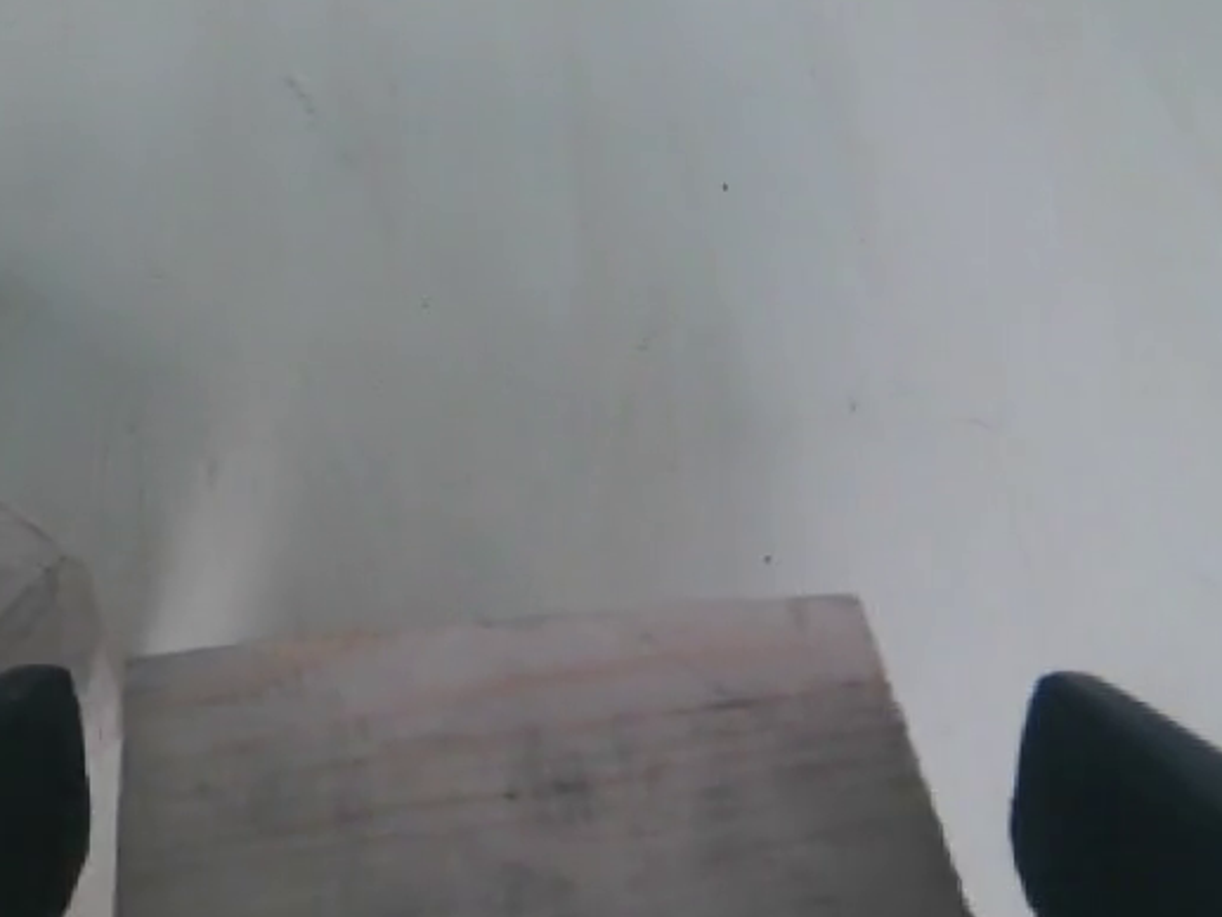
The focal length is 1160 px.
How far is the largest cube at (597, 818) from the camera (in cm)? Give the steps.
Physical span ≈ 7.7 cm
Edges: (126, 818), (934, 818)
Apparent span = 934 − 126 = 808 px
Distance from the camera = focal length × physical span / apparent span = 1160 × 7.7 / 808 = 11.1 cm
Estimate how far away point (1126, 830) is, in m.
0.101
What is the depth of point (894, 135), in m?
0.313
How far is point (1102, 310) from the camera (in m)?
0.288
